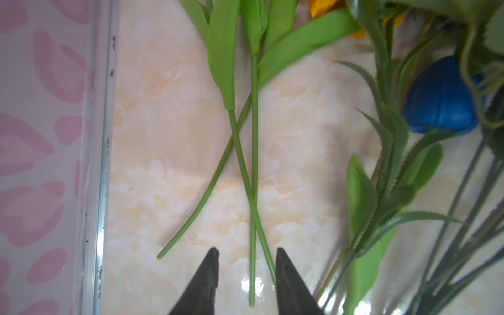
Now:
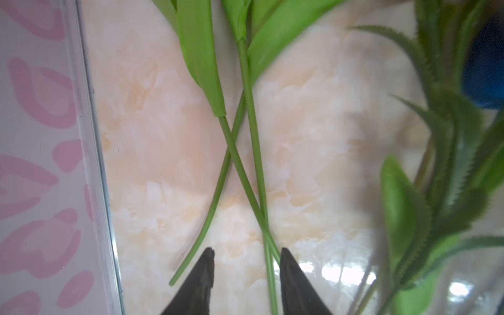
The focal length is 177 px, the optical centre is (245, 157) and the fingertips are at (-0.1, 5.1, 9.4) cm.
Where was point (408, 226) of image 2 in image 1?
[363, 210]
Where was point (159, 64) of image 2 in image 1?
[182, 61]
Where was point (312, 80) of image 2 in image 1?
[304, 95]
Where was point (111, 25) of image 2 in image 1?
[146, 23]
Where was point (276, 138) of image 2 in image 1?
[271, 135]
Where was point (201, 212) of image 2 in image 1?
[198, 192]
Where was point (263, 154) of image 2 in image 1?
[260, 146]
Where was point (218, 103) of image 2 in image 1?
[230, 98]
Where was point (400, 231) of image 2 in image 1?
[357, 213]
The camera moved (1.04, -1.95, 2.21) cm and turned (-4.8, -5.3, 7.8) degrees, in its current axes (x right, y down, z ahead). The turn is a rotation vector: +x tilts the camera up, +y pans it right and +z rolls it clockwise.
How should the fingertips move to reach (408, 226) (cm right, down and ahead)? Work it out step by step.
Same point in image 1: (363, 210)
Lens distortion: small
Without the rotation = (363, 210) rotated by (4.8, 5.3, -7.8) degrees = (391, 179)
Disparity in y = 179 - 226 = -47 px
Pixels from centre = 179 - 157 = 22 px
Depth = (focal length · move down - pixels from centre · move ahead) / disparity = (177 · (-1.95) - 22 · 2.21) / (-47) = (-345.15 - 48.62) / (-47) = -393.77 / (-47) = 8.4 cm
Right of the camera ≈ 7.8 cm
Down from the camera ≈ 3.1 cm
Offset = (right, down, depth) - fingertips = (7.8, 3.1, 8.4) - (-0.1, 5.1, 9.4) = (7.9, -2.0, -1.0) cm
If I closed now, would that point be between the fingertips? no
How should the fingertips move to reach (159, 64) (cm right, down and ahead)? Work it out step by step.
Same point in image 1: (182, 61)
Lens distortion: small
Without the rotation = (182, 61) rotated by (4.8, 5.3, -7.8) degrees = (184, 53)
Disparity in x = 184 - 159 = 25 px
Pixels from centre = 184 - 245 = -61 px
Depth = (focal length · move right - pixels from centre · move ahead) / disparity = (177 · 1.04 - (-61) · 2.21) / 25 = (184.08 - (-134.81)) / 25 = 318.89 / 25 = 12.8 cm
Right of the camera ≈ -6.2 cm
Down from the camera ≈ -6.3 cm
Offset = (right, down, depth) - fingertips = (-6.2, -6.3, 12.8) - (-0.1, 5.1, 9.4) = (-6.1, -11.4, 3.4) cm
If I closed now, would that point be between the fingertips? no
